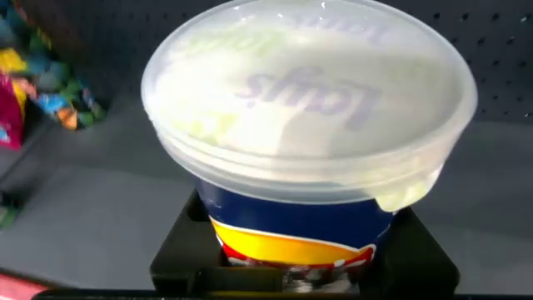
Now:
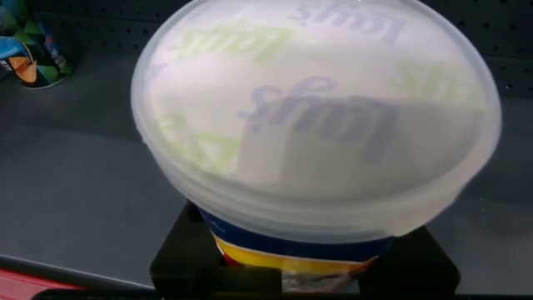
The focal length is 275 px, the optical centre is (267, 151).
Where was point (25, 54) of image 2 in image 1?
[68, 106]
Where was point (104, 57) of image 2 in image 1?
[131, 99]
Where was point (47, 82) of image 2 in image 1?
[85, 126]
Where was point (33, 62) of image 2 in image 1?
[74, 112]
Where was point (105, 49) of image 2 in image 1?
[131, 92]
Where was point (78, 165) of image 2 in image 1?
[109, 200]
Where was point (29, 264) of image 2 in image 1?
[72, 287]
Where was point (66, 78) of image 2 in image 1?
[100, 122]
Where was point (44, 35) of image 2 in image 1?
[82, 89]
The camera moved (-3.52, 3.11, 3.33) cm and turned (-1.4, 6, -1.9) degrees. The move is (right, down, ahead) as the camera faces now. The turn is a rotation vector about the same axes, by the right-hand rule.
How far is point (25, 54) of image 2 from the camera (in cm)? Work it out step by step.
Same point in image 1: (68, 106)
Lens distortion: small
Corrected for the turn = (68, 106) rotated by (1.4, -6, 1.9) degrees = (21, 87)
Disparity in y = 87 - 54 = 33 px
Pixels from centre = 87 - 151 = -64 px
Depth = (focal length · move down - pixels from centre · move ahead) / disparity = (275 · 3.11 - (-64) · 3.33) / 33 = (855.25 - (-213.12)) / 33 = 1068.37 / 33 = 32.4 cm
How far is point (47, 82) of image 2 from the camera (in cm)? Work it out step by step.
Same point in image 1: (85, 126)
Lens distortion: small
Corrected for the turn = (85, 126) rotated by (1.4, -6, 1.9) degrees = (41, 110)
Disparity in y = 110 - 82 = 28 px
Pixels from centre = 110 - 151 = -41 px
Depth = (focal length · move down - pixels from centre · move ahead) / disparity = (275 · 3.11 - (-41) · 3.33) / 28 = (855.25 - (-136.53)) / 28 = 991.78 / 28 = 35.4 cm
